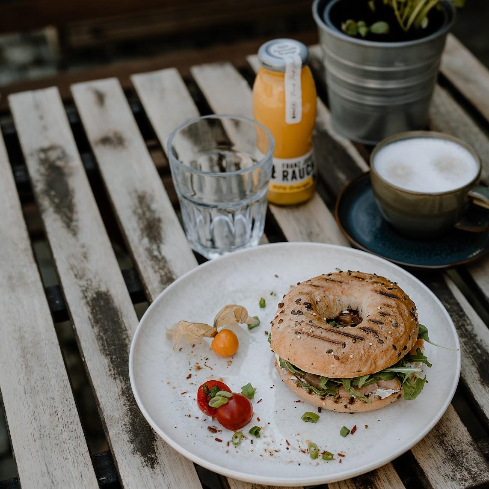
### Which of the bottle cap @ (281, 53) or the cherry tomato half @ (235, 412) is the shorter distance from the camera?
cherry tomato half

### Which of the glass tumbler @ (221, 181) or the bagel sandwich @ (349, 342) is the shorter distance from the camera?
bagel sandwich

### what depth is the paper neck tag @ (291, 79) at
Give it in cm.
83.4

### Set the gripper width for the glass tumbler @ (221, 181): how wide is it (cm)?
8.6

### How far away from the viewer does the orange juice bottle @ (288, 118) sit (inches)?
33.6

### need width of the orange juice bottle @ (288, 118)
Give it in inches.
2.0

